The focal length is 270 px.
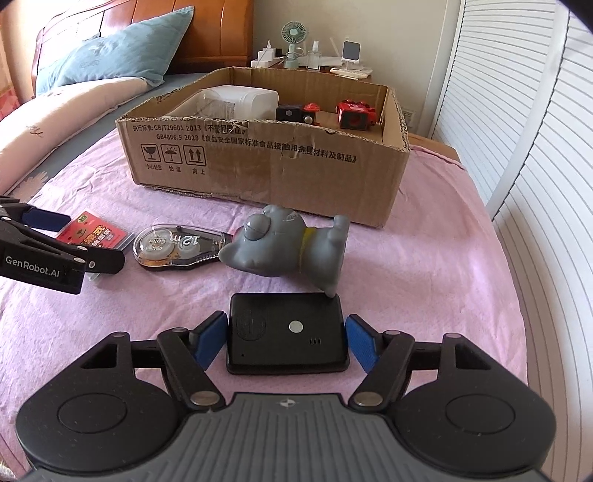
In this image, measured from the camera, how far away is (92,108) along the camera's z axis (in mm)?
579

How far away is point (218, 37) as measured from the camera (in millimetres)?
830

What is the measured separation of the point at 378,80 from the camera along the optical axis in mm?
1003

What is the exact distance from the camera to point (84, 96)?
54.6cm

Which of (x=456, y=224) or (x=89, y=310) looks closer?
(x=89, y=310)

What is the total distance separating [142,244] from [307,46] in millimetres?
1175

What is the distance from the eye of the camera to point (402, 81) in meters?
0.97

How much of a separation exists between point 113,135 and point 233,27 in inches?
32.69

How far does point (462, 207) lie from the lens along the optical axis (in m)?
0.25

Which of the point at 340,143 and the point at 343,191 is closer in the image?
the point at 340,143

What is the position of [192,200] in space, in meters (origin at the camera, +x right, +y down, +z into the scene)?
(-0.085, -0.049, 0.237)

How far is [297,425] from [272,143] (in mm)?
177

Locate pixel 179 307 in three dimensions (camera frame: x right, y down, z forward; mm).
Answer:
(-69, 34, 167)

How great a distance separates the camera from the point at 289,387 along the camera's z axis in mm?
128

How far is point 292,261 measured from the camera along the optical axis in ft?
0.52

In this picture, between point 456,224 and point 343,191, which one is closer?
point 343,191

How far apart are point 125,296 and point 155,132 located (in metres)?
0.14
